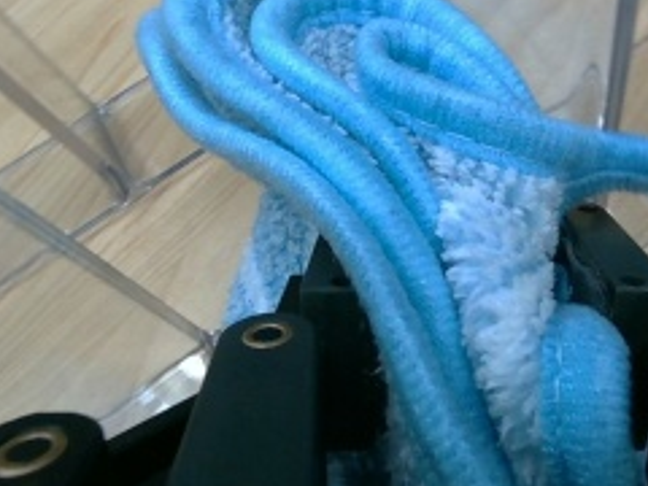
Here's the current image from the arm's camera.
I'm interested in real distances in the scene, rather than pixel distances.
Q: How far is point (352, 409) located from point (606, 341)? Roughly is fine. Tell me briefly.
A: Roughly 3 centimeters in a straight line.
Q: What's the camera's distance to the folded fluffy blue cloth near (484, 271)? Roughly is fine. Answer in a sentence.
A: It's about 7 centimeters away.
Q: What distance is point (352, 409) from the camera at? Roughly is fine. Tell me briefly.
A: About 8 centimeters.
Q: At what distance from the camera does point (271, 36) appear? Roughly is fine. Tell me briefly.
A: Somewhere near 8 centimeters.
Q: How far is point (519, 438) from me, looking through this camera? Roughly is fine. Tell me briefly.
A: Around 6 centimeters.
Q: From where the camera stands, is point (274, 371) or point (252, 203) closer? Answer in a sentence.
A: The closer one is point (274, 371).
